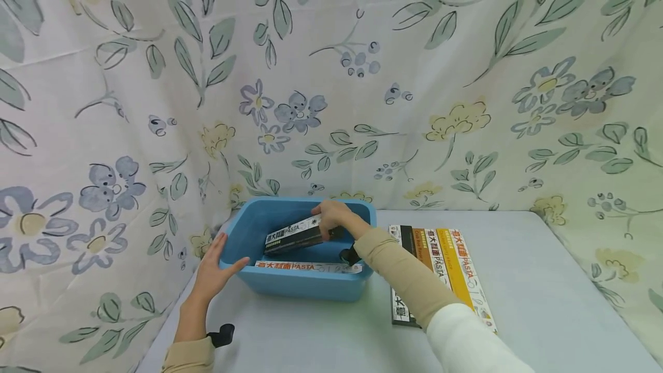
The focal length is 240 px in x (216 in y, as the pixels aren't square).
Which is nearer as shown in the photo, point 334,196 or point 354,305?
point 354,305

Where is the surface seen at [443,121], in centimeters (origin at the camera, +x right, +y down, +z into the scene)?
(25.3, -16.4, 55.1)

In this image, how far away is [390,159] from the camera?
2.115ft

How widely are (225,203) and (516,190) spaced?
88.4cm

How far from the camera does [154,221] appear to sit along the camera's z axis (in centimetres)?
49.2

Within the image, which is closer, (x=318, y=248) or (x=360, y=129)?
(x=360, y=129)

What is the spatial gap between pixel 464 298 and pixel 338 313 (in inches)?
11.07

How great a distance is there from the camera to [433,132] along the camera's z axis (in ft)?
1.88

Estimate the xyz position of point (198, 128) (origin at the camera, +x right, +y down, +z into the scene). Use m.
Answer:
(-0.339, -0.162, 0.613)

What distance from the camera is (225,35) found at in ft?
1.45

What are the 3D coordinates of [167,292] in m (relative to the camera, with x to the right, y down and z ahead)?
(-0.383, 0.274, 0.564)

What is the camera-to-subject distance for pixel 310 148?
615mm

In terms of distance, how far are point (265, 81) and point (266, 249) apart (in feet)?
1.54

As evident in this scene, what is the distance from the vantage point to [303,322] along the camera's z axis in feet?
1.82

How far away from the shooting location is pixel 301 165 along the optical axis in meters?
0.66

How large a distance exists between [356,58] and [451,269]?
0.57 metres

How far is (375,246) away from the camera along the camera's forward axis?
0.38 meters

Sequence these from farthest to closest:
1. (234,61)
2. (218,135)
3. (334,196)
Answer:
(334,196), (218,135), (234,61)

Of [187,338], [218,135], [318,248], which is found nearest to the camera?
[187,338]

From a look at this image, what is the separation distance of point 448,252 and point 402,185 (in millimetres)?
232

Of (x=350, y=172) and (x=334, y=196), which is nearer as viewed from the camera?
(x=350, y=172)

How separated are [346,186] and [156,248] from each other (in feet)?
1.61

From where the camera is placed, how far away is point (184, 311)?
413 mm
